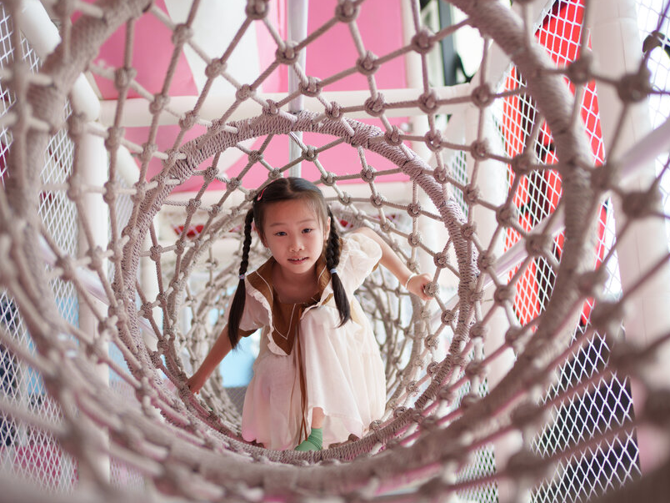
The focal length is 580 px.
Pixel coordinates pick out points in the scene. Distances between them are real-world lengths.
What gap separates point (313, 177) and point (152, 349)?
88cm

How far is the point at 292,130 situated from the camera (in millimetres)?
1054

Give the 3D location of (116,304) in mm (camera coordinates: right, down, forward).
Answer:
(-313, 76, 825)

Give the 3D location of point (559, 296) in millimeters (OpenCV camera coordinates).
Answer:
(232, 46, 601)

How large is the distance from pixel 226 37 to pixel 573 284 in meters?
1.07

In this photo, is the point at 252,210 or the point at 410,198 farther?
the point at 410,198

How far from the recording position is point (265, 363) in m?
1.28

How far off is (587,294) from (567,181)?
13 centimetres

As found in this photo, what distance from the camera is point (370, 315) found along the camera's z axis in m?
2.24

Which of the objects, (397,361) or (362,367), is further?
(397,361)

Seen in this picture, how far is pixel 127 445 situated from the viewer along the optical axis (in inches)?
20.2

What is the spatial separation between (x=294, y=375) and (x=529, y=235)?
0.70 metres

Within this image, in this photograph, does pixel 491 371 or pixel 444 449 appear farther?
pixel 491 371

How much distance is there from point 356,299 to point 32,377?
0.72 meters

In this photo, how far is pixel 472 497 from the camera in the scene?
1.56 m

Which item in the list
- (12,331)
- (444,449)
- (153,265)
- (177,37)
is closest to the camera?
(444,449)

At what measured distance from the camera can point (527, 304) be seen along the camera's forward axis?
1.38 m

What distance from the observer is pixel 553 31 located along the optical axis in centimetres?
109

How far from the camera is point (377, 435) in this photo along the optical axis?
3.08 feet

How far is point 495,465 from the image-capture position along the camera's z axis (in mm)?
1327

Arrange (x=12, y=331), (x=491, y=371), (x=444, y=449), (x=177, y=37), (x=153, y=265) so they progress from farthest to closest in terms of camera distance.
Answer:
1. (x=153, y=265)
2. (x=491, y=371)
3. (x=12, y=331)
4. (x=177, y=37)
5. (x=444, y=449)

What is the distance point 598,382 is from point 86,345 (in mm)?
543

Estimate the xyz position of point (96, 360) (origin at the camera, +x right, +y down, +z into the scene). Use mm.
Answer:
(-282, 129, 682)
